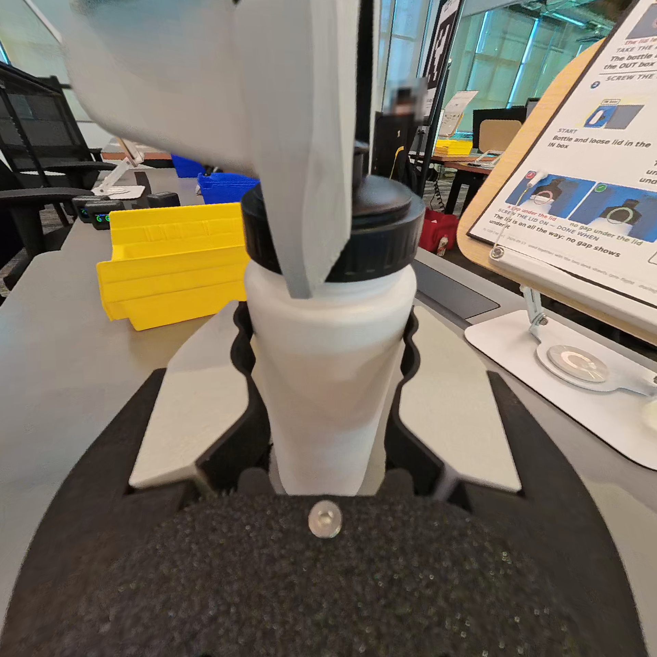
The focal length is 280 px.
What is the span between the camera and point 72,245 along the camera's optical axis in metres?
0.582

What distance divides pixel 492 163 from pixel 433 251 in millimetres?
790

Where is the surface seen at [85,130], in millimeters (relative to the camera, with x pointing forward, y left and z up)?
(3373, 2975, 2426)

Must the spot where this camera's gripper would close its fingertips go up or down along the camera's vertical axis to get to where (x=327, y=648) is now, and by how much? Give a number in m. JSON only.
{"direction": "down", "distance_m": 0.053}

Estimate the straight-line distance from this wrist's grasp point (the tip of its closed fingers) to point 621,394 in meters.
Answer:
0.377

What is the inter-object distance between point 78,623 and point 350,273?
0.279ft

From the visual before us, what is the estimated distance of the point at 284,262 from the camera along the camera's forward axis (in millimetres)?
68

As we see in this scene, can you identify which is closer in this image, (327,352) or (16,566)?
(327,352)

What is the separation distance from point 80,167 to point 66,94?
3655 millimetres

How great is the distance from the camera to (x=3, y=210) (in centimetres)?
85.4

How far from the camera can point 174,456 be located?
0.062 meters

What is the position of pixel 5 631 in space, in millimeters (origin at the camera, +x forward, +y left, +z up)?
(40, 47, -44)

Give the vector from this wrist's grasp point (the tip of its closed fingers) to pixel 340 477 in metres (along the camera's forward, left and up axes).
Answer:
(0.017, -0.008, -0.097)

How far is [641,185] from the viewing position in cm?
22.8

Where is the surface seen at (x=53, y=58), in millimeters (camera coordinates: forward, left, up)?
(3140, 3136, 3074)

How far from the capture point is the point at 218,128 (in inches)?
2.16

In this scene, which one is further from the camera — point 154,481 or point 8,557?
point 8,557

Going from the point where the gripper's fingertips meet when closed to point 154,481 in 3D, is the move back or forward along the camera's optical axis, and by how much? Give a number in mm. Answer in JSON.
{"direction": "back", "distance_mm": 85}

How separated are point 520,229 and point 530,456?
297mm

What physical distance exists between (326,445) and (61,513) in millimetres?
101

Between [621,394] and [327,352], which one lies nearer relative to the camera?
[327,352]

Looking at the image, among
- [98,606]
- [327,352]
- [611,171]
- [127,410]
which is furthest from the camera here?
[611,171]

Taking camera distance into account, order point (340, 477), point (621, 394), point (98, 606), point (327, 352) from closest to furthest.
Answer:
point (98, 606)
point (327, 352)
point (340, 477)
point (621, 394)

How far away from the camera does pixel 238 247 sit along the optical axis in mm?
352

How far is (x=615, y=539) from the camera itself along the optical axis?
0.658 feet

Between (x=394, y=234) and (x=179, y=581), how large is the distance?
0.089m

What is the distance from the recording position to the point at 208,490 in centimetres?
6.3
